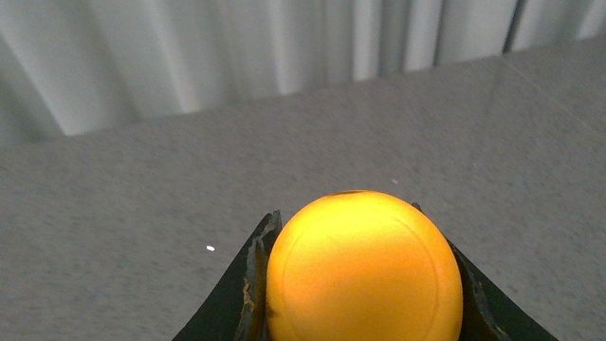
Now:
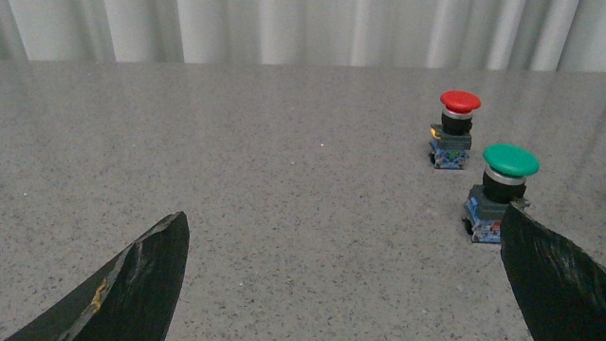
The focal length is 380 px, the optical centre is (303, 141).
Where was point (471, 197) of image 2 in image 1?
out of view
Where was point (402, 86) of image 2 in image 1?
[243, 147]
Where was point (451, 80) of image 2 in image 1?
[308, 115]
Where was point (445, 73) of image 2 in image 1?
[302, 102]
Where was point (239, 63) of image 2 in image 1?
[34, 134]
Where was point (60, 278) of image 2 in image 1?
out of view
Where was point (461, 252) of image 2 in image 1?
out of view
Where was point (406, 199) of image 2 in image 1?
out of view
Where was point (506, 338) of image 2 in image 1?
out of view
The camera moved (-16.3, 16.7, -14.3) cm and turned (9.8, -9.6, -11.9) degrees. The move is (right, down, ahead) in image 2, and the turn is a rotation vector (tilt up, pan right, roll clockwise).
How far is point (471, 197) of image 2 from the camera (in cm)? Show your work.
In image 1: out of view, so can't triangulate
Depth ~ 30.4 cm
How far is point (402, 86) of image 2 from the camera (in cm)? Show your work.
In image 1: (243, 147)
Lens distortion: small
Without the rotation = (243, 147) rotated by (-9.8, 9.6, 11.9) degrees = (300, 206)
Shift in y = 206 - 86 = 120 px
Pixels from centre = 206 - 141 = 65 px
Depth = (focal length * move down - pixels from centre * move ahead) / shift = (380 * 16.7 - 65 * (-14.3)) / 120 = (6346 - (-929.5)) / 120 = 7275.5 / 120 = 60.6 cm
